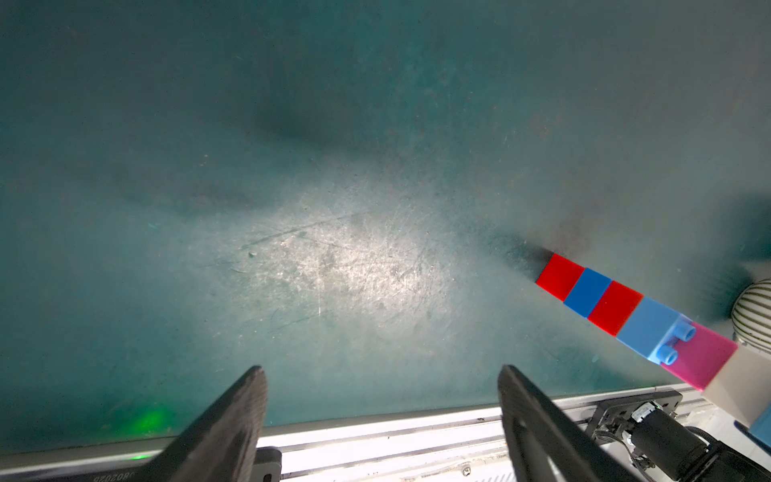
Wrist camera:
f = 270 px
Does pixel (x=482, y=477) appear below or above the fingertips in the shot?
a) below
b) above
a
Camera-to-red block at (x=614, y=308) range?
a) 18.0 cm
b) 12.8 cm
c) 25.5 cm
a
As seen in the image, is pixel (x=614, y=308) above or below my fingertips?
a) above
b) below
a
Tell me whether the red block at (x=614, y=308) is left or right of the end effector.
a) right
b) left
a
